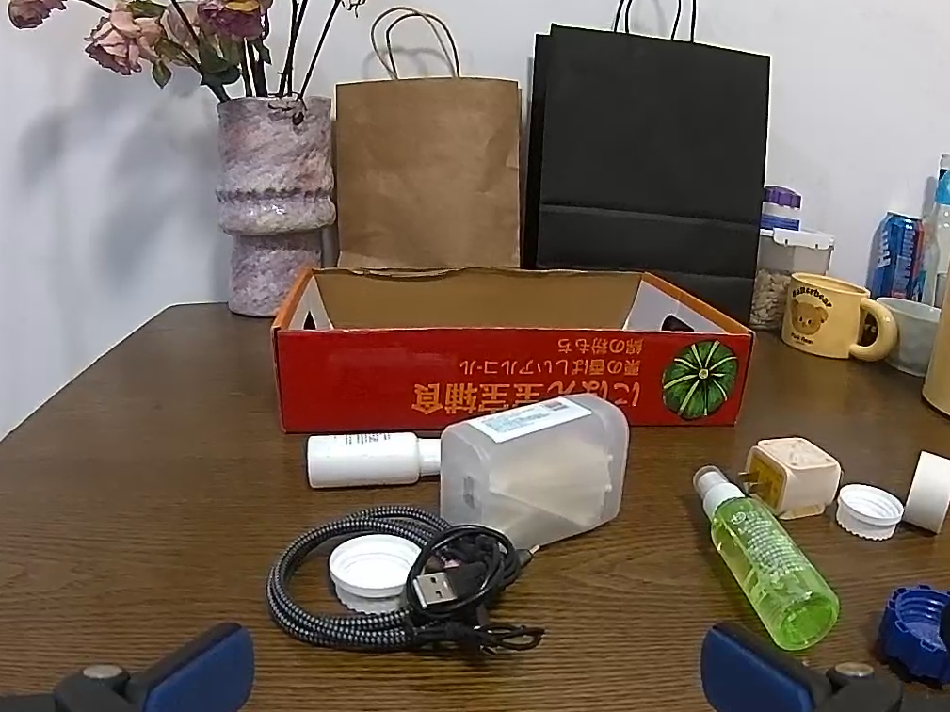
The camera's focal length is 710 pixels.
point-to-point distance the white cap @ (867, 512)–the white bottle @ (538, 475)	196 mm
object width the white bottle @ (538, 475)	92 mm
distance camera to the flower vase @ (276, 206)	673 mm
